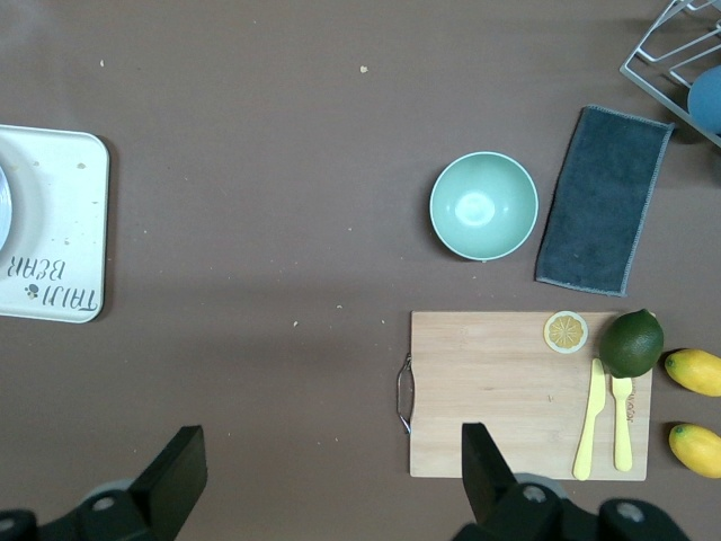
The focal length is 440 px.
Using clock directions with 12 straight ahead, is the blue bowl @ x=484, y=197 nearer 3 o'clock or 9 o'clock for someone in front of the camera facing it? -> 9 o'clock
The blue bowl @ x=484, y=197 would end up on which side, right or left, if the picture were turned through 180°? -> left
